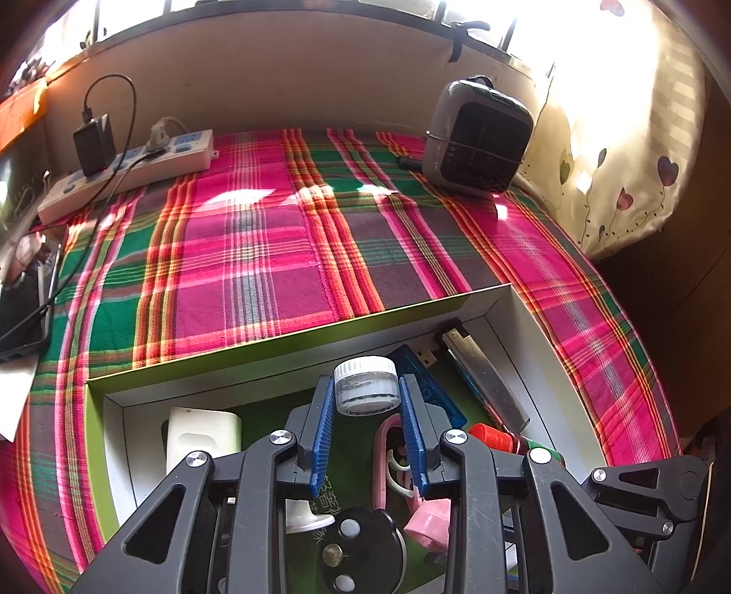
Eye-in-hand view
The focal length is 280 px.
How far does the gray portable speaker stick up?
around 5.1in
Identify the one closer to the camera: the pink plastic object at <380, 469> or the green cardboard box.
the pink plastic object
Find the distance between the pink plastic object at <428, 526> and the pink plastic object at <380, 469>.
around 1.4in
